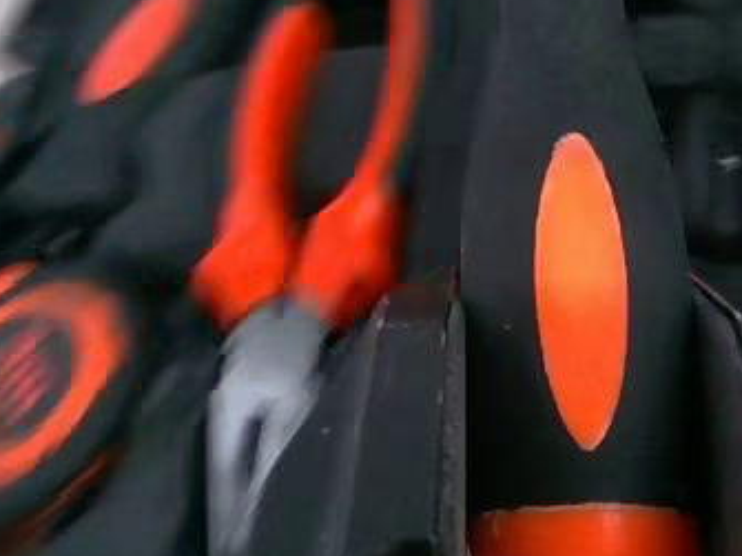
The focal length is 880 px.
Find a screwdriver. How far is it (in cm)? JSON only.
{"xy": [574, 284], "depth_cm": 7.9}
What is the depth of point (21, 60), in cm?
23.5
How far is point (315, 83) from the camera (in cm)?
21.4
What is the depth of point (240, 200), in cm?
18.9
